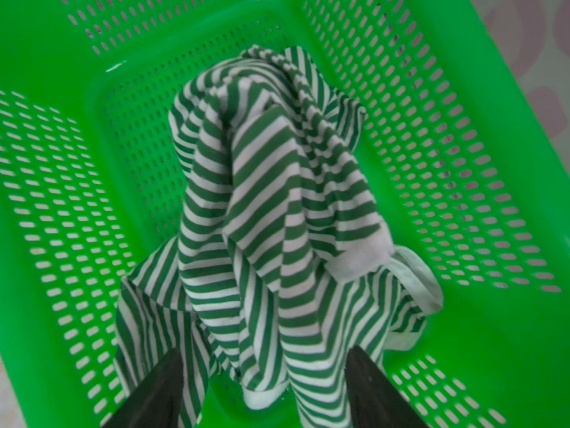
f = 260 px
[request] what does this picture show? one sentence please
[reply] a crumpled green and white striped garment lies in a bright green plastic basket with holes in its sides, with dark gripper fingers at the bottom edge.
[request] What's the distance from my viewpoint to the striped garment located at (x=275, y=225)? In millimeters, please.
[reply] 116 mm.
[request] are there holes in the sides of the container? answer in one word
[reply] yes
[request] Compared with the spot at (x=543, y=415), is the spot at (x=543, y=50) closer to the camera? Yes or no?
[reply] No.
